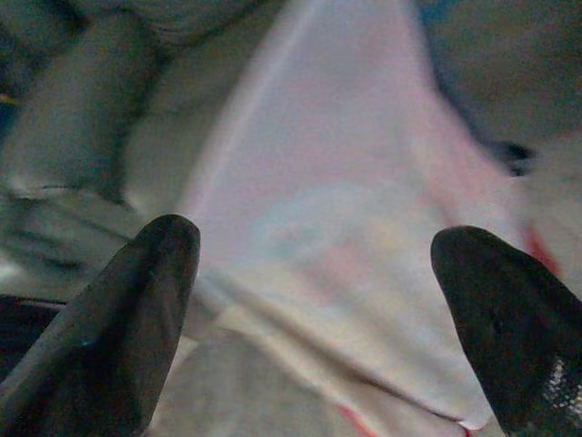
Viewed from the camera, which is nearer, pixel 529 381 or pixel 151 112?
pixel 529 381

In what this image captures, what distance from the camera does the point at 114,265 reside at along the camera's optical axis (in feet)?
0.229

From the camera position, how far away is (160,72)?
2.722 feet

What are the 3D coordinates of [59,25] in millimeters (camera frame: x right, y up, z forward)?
(-555, 459, 870)

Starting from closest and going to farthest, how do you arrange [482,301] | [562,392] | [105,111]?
[562,392], [482,301], [105,111]

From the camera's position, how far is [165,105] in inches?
29.70

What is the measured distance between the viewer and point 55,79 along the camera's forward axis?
0.757 meters

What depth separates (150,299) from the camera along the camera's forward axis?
0.216 ft

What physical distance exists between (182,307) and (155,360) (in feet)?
0.052

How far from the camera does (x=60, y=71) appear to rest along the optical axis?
76.2 cm

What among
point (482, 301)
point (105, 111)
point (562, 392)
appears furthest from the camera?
point (105, 111)

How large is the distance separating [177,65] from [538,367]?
2.872ft

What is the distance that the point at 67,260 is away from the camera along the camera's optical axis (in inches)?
33.39

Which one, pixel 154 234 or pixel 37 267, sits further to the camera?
pixel 37 267

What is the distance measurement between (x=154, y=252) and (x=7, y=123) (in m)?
0.938

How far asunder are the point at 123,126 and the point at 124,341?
2.608ft

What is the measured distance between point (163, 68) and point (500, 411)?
91.5 centimetres

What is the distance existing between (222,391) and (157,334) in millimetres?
840

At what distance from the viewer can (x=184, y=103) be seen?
2.393ft

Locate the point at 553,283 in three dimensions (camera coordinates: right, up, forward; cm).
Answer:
(4.8, -1.2, 6.6)

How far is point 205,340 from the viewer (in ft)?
2.928

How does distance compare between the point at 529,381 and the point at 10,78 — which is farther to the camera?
the point at 10,78

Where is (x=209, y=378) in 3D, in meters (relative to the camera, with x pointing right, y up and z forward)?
(-0.190, -0.372, 0.843)
